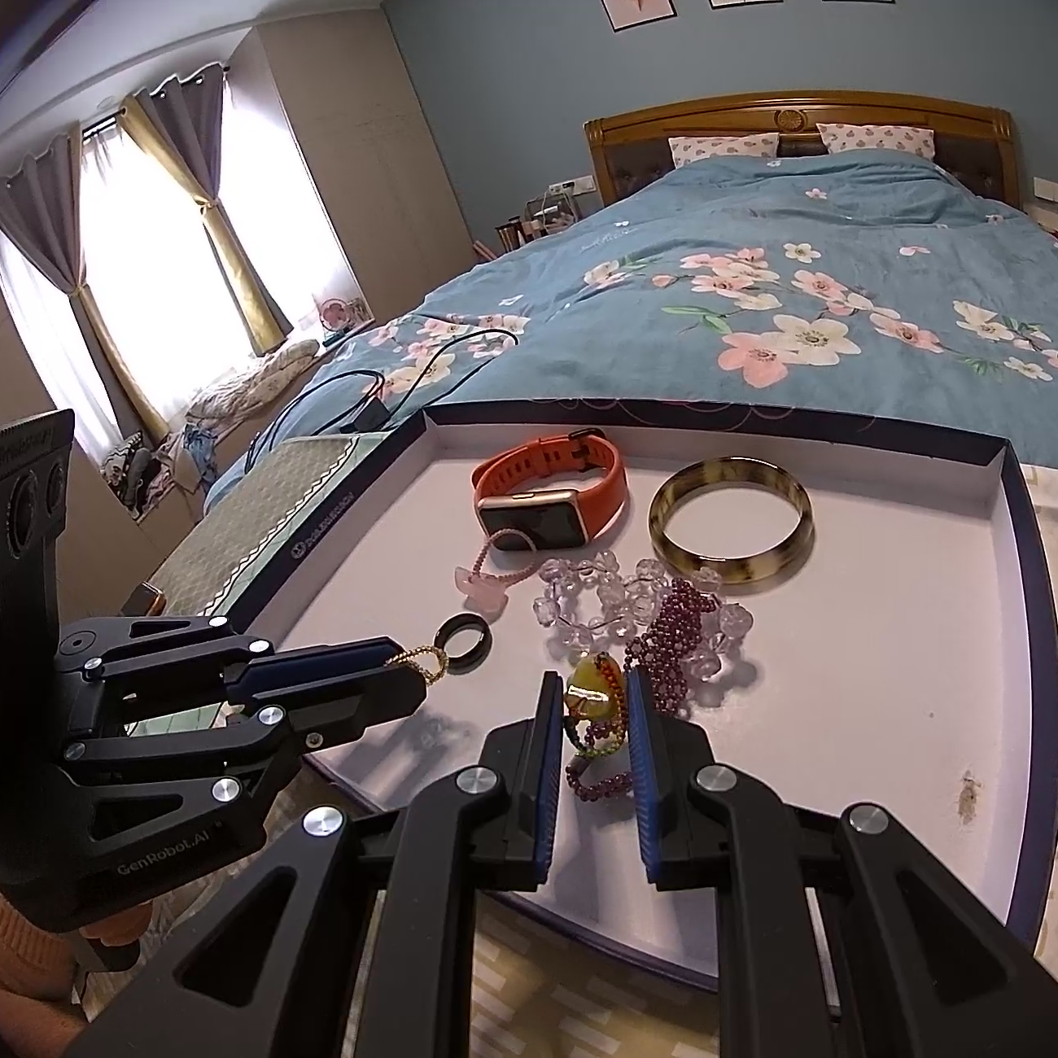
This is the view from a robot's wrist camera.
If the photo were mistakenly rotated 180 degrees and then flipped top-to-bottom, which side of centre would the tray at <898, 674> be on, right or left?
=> left
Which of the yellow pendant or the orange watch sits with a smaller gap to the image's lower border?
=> the yellow pendant
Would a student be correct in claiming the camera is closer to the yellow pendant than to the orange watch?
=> yes
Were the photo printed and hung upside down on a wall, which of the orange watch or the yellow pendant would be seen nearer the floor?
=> the orange watch
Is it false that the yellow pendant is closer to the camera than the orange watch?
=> no
